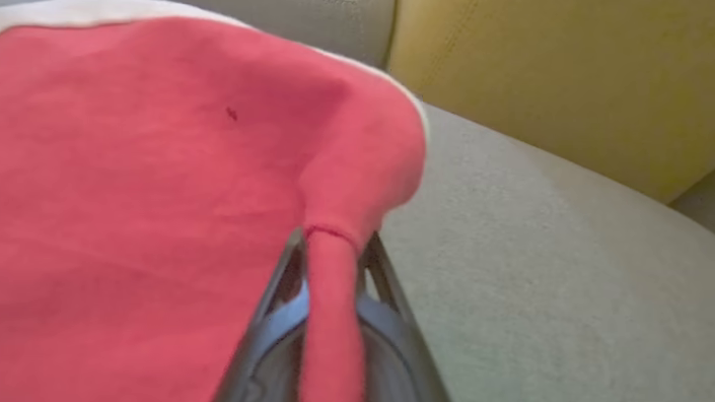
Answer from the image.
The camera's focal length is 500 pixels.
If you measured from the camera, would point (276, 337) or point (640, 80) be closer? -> point (276, 337)
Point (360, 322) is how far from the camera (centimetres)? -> 7.7
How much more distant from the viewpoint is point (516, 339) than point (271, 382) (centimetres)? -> 13.4
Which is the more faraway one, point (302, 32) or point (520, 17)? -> point (302, 32)
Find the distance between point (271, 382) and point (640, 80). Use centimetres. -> 42.6
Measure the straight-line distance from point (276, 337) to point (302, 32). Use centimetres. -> 41.4
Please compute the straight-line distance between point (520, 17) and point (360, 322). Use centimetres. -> 36.3
